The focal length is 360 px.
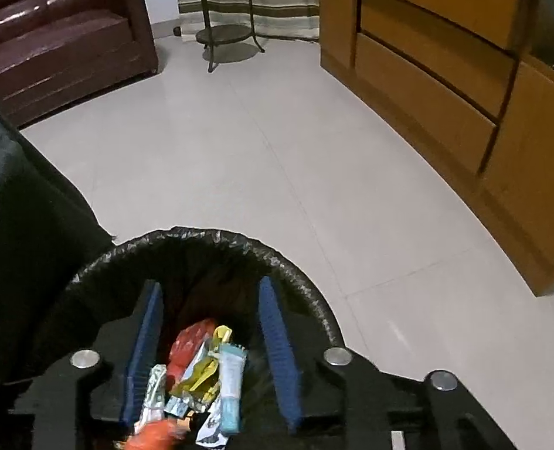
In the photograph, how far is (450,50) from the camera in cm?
78.7

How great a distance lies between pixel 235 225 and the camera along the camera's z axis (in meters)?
0.95

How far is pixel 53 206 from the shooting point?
0.779ft

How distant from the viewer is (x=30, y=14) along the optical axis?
1.29 meters

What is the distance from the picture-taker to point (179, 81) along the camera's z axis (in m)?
1.52

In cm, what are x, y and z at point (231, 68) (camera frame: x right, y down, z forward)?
(-19.9, -74.4, 159.0)

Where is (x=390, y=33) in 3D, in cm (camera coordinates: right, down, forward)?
(38.7, -59.3, 99.7)

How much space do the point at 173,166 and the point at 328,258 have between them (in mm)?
589

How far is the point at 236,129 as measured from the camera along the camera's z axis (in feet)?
4.09

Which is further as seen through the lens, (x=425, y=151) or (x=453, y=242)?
(x=425, y=151)

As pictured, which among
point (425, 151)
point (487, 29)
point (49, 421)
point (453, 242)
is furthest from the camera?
point (425, 151)

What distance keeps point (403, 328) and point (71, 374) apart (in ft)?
2.53

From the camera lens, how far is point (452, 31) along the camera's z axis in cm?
74.6

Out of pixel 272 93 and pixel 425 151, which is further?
pixel 272 93

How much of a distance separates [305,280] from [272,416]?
0.351 feet

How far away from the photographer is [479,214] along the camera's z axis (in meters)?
0.91

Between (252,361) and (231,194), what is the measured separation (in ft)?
2.50

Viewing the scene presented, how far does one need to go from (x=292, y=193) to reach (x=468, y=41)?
0.65m

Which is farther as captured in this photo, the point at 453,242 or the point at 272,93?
the point at 272,93

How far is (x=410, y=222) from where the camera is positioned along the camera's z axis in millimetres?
935

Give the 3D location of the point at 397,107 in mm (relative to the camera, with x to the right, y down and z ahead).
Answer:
(425, -387, 1139)

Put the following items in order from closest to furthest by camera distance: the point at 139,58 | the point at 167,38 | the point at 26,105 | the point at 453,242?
1. the point at 453,242
2. the point at 26,105
3. the point at 139,58
4. the point at 167,38

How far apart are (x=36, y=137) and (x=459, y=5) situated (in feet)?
5.28
